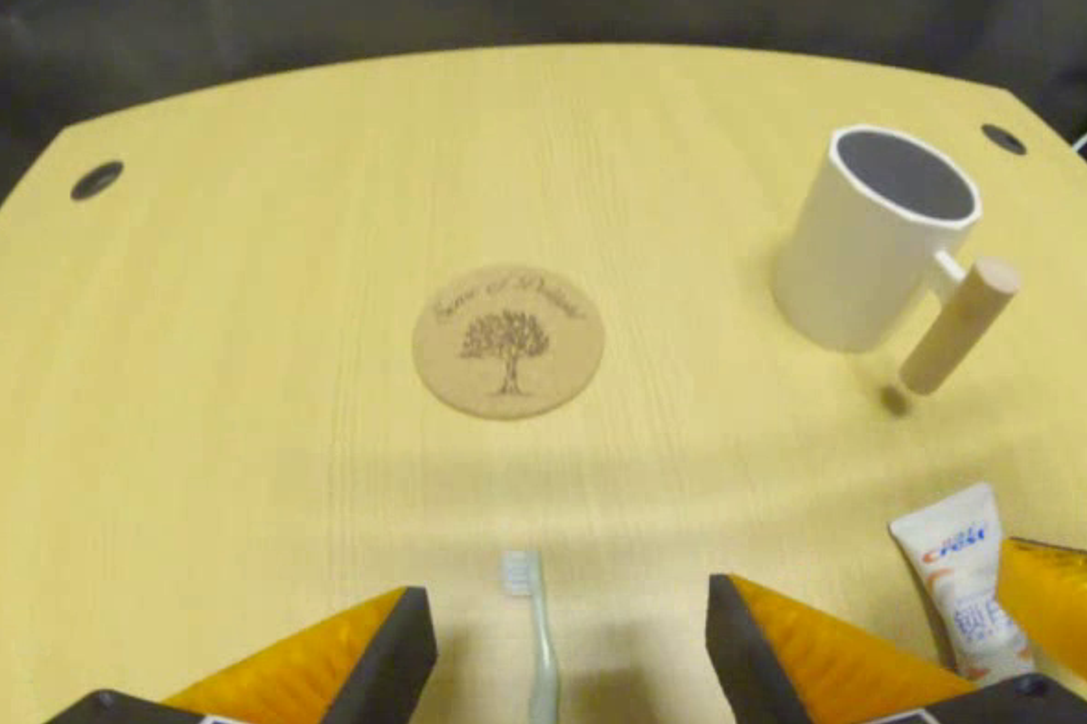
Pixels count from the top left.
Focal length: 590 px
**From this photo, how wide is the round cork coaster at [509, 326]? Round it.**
9 centimeters

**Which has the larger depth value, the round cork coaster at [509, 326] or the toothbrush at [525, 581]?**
the round cork coaster

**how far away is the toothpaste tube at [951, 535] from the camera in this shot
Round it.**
21 centimeters

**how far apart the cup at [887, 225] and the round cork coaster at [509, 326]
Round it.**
19 centimeters

